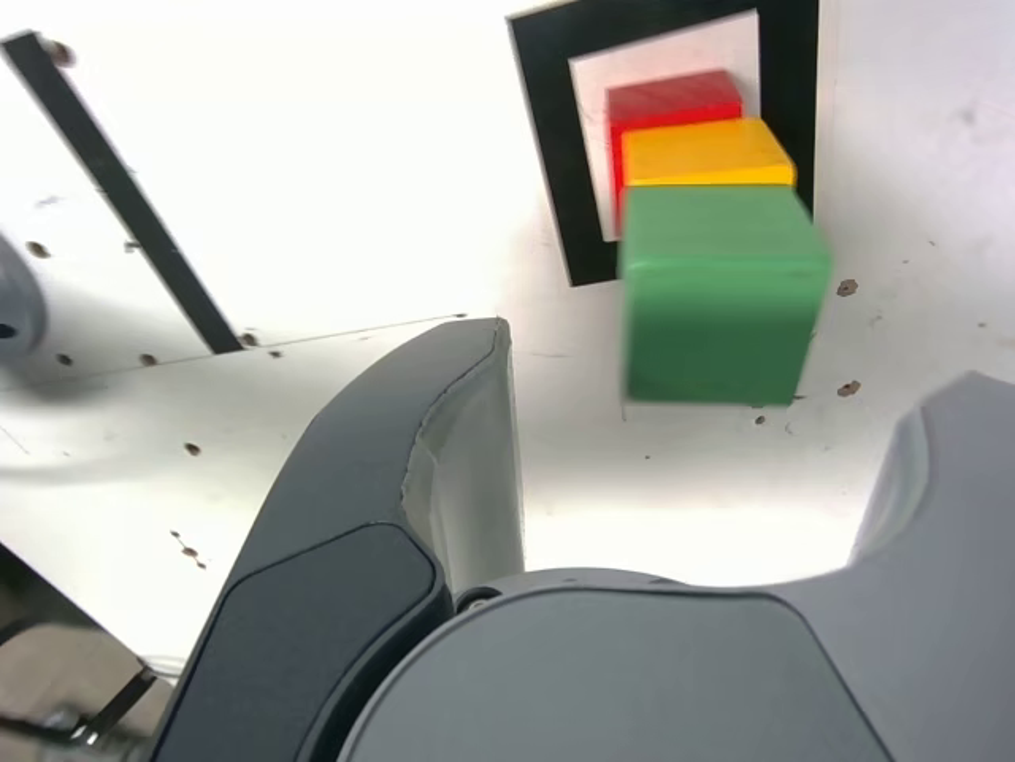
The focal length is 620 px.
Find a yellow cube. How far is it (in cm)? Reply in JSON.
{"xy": [731, 151], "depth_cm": 16.3}
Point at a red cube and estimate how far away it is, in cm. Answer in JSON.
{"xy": [706, 96], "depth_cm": 19.1}
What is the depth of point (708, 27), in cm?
20.2
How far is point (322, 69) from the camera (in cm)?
22.5
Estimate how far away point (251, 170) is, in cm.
25.3
